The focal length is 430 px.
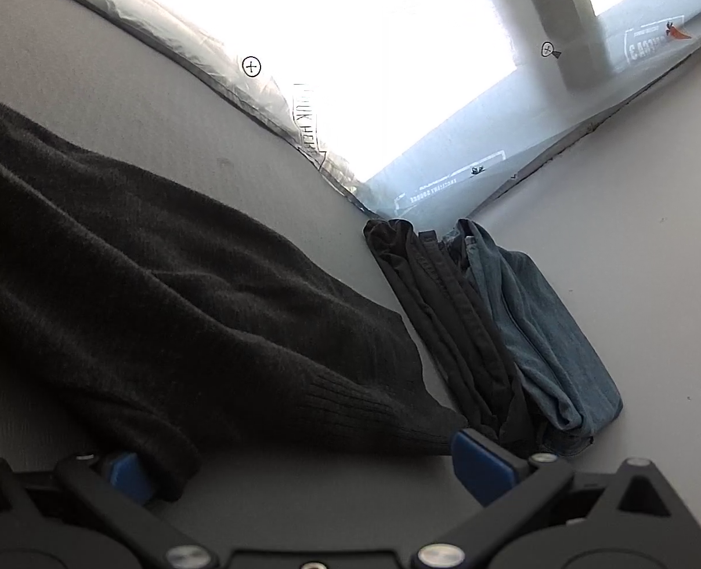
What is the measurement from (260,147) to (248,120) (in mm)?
65

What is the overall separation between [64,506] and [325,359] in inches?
7.60

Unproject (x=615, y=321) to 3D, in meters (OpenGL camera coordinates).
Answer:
(0.437, -0.049, -0.612)

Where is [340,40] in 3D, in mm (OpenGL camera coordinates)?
(-8, 332, -519)

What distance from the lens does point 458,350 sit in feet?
1.63

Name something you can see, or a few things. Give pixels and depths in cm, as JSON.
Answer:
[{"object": "sweater", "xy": [88, 271], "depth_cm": 10.8}]

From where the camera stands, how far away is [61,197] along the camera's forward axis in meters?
0.14

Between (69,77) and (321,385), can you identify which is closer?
(321,385)

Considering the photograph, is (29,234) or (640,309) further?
(640,309)

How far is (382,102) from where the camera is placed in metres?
0.61

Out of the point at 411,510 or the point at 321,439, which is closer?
the point at 321,439

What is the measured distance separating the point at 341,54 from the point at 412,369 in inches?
17.24

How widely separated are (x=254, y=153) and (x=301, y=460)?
35.1 centimetres

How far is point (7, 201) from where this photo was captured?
0.09 m

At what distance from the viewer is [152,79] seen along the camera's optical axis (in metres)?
0.35

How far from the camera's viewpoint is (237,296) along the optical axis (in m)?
0.21

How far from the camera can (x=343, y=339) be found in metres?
0.27

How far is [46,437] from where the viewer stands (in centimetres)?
10.3
